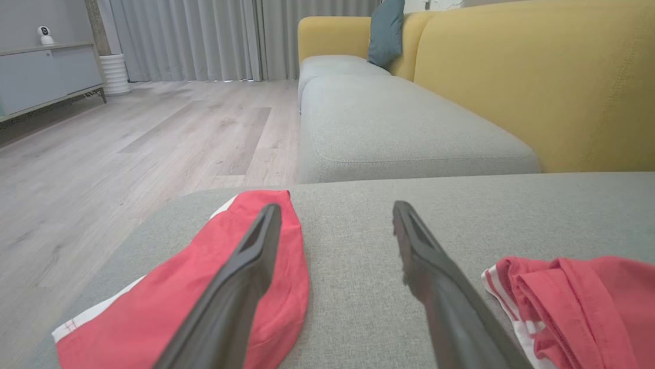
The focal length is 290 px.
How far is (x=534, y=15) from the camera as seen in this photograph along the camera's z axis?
0.739 meters

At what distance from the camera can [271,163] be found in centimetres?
141.1

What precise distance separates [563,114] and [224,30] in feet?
11.681

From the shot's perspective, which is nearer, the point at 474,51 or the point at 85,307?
the point at 85,307

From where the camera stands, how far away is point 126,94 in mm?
2857

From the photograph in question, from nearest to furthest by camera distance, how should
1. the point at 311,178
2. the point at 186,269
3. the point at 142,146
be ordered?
the point at 186,269
the point at 311,178
the point at 142,146

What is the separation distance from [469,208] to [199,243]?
12.51 inches

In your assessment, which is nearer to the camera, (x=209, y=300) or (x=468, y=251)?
(x=209, y=300)

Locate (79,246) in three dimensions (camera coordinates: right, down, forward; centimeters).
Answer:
(-77.7, 19.4, 88.9)

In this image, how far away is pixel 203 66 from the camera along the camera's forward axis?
3471 millimetres

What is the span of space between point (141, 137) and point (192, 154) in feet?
1.692

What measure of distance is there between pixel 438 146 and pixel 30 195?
157.0 cm

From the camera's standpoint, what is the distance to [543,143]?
69.2 cm

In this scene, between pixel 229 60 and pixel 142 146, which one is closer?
pixel 142 146

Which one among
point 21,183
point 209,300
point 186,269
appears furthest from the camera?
point 21,183

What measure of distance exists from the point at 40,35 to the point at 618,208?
3.459 meters

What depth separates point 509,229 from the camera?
12.63 inches

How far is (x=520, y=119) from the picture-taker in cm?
76.9

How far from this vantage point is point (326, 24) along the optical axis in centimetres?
254.6

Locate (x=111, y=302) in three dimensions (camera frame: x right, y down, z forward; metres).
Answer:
(-0.192, 0.105, 0.252)

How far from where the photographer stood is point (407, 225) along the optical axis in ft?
0.301

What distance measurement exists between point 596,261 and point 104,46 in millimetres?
3653

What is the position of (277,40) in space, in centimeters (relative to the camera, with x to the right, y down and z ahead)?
(-58.7, -170.5, 341.1)
